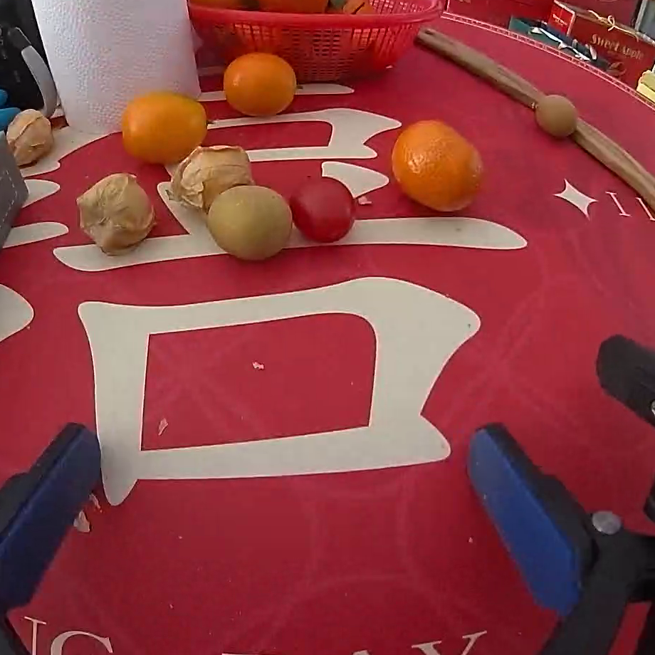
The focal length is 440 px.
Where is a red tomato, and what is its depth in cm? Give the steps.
Position in the image: (322, 208)
Edges: (302, 186), (345, 234)
Apparent size = sqrt((345 - 302)**2 + (234 - 186)**2) = 64 px
Physical size ~ 2.1 cm
Distance = focal length * physical size / apparent size = 440 * 2.1 / 64 = 14.4 cm
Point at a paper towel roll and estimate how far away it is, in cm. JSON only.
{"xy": [116, 25], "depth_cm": 15.9}
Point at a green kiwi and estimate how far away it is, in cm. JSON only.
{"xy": [249, 221], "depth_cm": 13.3}
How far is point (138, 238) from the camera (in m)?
0.15
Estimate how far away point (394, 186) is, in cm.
17.4
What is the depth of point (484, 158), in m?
0.19
